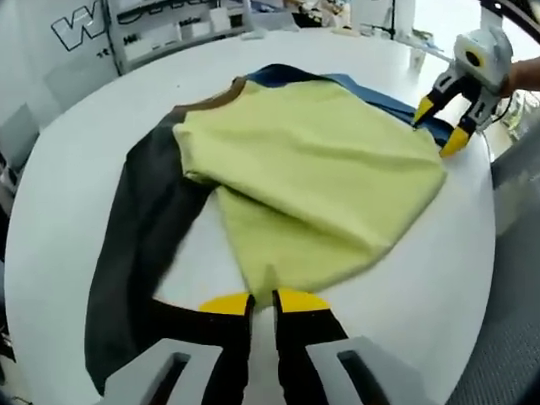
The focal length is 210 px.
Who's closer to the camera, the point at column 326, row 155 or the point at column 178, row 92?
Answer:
The point at column 326, row 155.
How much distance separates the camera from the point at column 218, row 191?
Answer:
6.9 inches.
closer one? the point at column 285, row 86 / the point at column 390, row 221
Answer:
The point at column 390, row 221.
